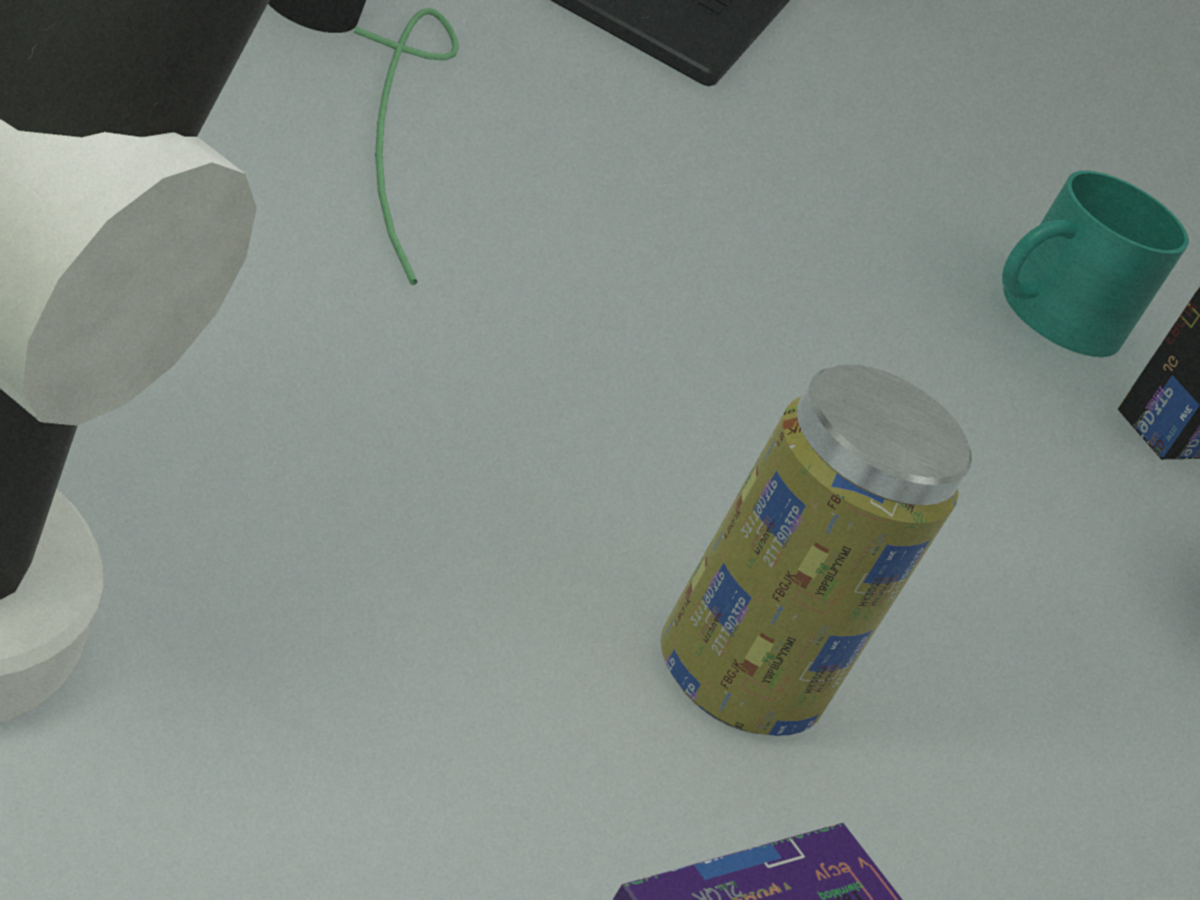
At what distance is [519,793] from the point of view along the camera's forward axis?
35.34 inches

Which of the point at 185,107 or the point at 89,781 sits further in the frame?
the point at 89,781

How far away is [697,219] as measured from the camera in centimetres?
132.3

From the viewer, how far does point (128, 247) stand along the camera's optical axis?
70.0 centimetres

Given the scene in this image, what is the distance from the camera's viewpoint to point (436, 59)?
1.347 m

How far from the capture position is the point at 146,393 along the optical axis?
99.9cm

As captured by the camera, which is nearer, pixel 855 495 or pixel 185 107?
pixel 185 107

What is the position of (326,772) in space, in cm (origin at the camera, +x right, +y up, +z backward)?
(-10.5, -12.4, -86.5)

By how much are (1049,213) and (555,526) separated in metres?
0.481

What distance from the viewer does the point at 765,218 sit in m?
1.358

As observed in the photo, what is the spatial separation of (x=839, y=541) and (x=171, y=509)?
27.9 centimetres

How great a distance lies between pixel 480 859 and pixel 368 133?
517mm

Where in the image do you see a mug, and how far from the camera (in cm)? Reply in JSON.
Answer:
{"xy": [1093, 264], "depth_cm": 134.9}

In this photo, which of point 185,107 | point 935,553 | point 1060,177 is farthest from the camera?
point 1060,177

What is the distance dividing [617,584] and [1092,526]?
1.088 feet

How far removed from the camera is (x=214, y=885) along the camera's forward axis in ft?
2.630

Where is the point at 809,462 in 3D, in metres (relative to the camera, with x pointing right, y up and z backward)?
(0.084, -0.005, -0.909)

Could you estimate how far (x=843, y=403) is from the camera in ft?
3.014
